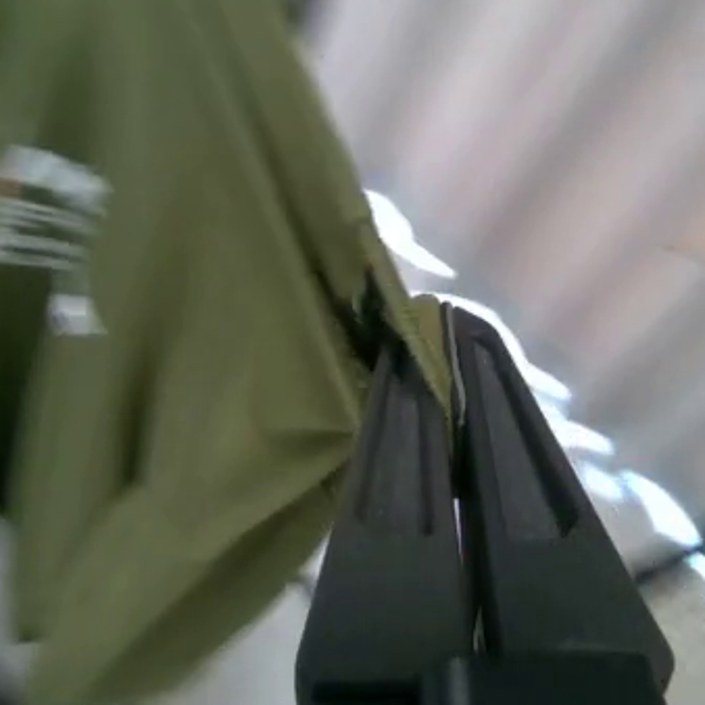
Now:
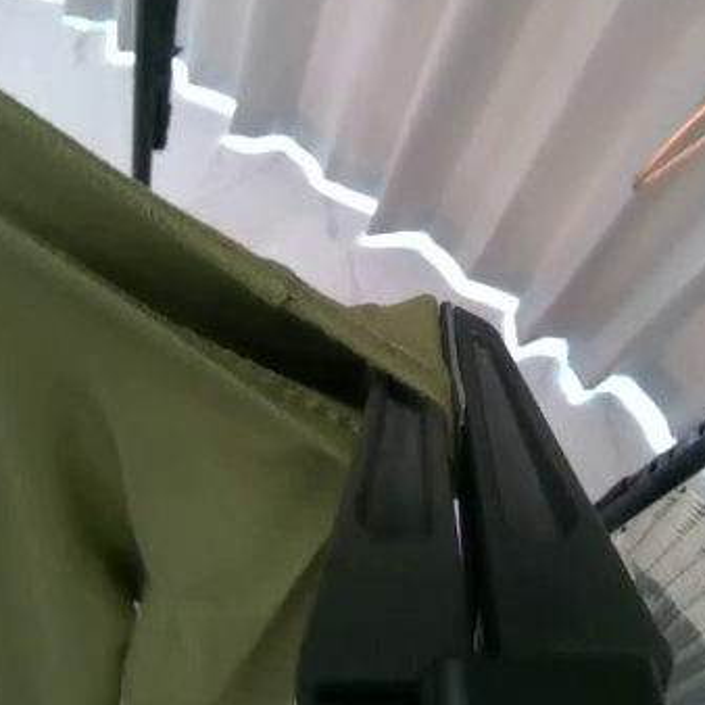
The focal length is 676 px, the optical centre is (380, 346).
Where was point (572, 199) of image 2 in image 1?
[628, 292]
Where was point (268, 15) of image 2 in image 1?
[374, 75]
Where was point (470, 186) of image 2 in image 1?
[531, 263]
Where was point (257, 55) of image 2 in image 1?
[356, 108]
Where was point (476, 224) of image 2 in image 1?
[531, 300]
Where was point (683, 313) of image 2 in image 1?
out of view
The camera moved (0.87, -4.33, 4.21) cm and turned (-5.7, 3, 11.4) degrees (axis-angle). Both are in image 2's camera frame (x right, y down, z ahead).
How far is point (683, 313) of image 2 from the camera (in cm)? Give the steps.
In image 1: out of view, so can't triangulate
Depth by eye ≈ 125.4 cm
